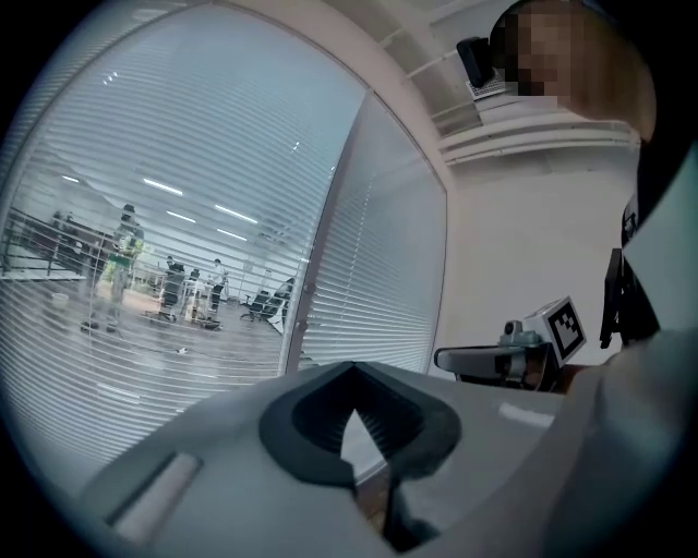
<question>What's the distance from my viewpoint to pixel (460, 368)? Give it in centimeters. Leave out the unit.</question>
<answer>14.5</answer>
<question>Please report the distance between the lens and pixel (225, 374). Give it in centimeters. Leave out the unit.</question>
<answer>32.7</answer>
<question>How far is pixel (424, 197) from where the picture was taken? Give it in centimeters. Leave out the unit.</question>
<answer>100.7</answer>
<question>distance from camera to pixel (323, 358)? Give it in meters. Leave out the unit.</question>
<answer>0.517</answer>
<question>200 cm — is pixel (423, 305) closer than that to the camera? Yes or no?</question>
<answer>Yes</answer>
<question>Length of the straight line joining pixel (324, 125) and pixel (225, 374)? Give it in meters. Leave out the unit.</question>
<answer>0.888</answer>
